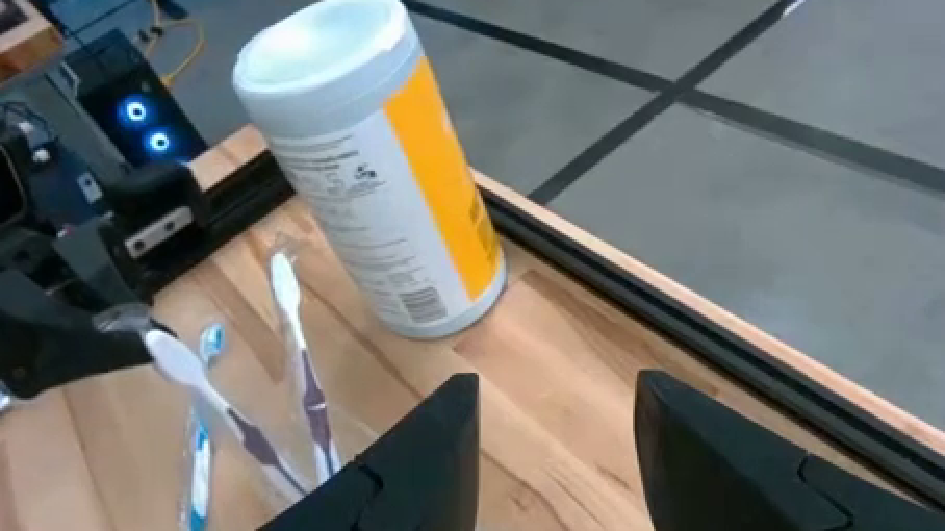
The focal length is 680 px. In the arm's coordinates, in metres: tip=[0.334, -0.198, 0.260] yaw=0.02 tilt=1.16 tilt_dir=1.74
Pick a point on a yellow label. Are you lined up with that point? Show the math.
Yellow label: at (417, 113)
Where the gripper would land if lowered straight down: below the image
Error right in the image ≈ -0.092 m
Error up in the image ≈ 0.273 m
Image right, in the arm's axes = (cos(yaw), sin(yaw)) = (cos(0.02), sin(0.02)) = (1.000, 0.020)
Image up, in the arm's axes = (-sin(yaw), cos(yaw)) = (-0.020, 1.000)
Move = error right × image right + error up × image up = -0.092 × (1.000, 0.020) + 0.273 × (-0.020, 1.000) = (-0.097, 0.271) m
Target = tip + move = (0.334, -0.198) + (-0.097, 0.271) = (0.237, 0.073) m
Length of the move = √((-0.097)² + 0.271²) = 0.288 m
Lined up (within 0.02 m)? 0.288 ≥ 0.02, so no
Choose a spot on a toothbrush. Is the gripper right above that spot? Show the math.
Toothbrush: at (177, 361)
Where the gripper would land if lowered straight down: below the image
Error right in the image ≈ -0.183 m
Error up in the image ≈ 0.115 m
Image right, in the arm's axes = (cos(yaw), sin(yaw)) = (cos(0.02), sin(0.02)) = (1.000, 0.020)
Image up, in the arm's axes = (-sin(yaw), cos(yaw)) = (-0.020, 1.000)
Move = error right × image right + error up × image up = -0.183 × (1.000, 0.020) + 0.115 × (-0.020, 1.000) = (-0.185, 0.111) m
Target = tip + move = (0.334, -0.198) + (-0.185, 0.111) = (0.149, -0.087) m
Length of the move = √((-0.185)² + 0.111²) = 0.216 m
Lined up (within 0.02 m)? 0.216 ≥ 0.02, so no
